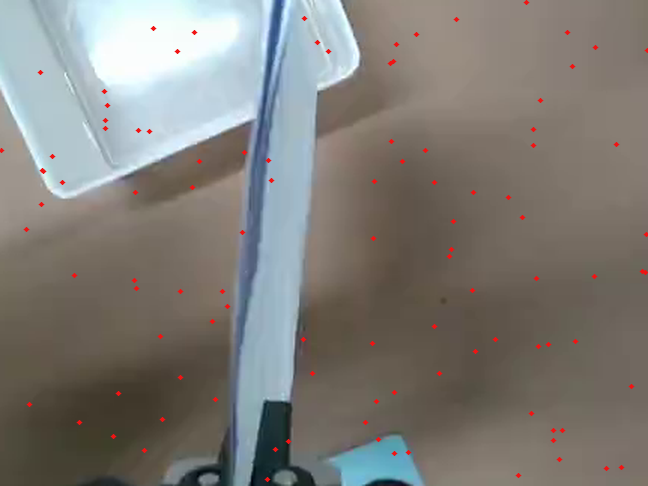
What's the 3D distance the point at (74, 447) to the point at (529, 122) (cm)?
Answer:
~52.2 centimetres
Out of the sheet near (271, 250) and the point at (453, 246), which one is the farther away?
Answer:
the point at (453, 246)
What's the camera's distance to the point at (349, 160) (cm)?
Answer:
~51.0 centimetres
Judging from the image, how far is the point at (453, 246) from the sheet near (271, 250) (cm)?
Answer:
~38.7 centimetres
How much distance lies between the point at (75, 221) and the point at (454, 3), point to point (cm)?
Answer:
~37.9 centimetres
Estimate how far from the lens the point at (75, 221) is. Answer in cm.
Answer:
~51.8 centimetres
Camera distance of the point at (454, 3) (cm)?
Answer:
~48.7 centimetres
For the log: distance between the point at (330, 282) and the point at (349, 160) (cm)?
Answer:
~11.0 centimetres
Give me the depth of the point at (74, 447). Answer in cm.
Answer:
~56.0 centimetres
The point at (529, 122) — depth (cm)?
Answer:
~50.5 centimetres
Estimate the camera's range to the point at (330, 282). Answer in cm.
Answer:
~53.0 centimetres
